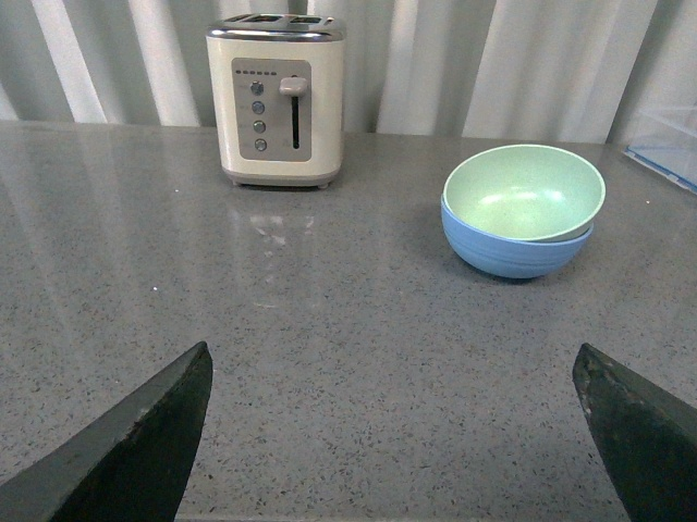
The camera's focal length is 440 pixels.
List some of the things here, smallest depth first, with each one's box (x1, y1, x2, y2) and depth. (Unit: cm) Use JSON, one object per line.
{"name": "blue bowl", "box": [441, 198, 594, 278], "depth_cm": 35.8}
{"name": "light green bowl", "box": [443, 145, 606, 243], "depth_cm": 43.8}
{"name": "cream toaster", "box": [207, 14, 345, 187], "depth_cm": 45.8}
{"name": "clear plastic container", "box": [625, 107, 697, 194], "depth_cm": 67.3}
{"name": "white curtain", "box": [0, 0, 697, 142], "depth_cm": 73.1}

